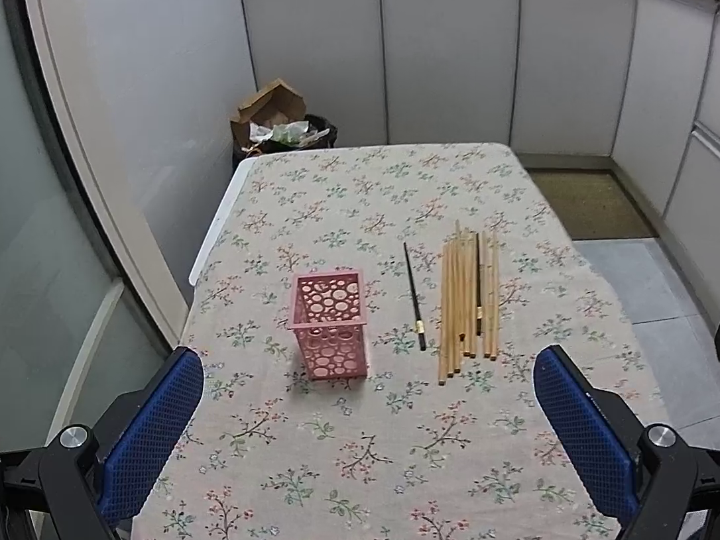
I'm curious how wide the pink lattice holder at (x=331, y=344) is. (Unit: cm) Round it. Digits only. 8
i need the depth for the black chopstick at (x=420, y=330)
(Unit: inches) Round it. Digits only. 19
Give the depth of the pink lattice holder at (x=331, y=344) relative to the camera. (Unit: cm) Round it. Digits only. 41
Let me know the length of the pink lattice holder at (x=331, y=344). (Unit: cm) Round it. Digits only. 12
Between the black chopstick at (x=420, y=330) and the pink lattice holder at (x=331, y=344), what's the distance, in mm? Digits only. 131
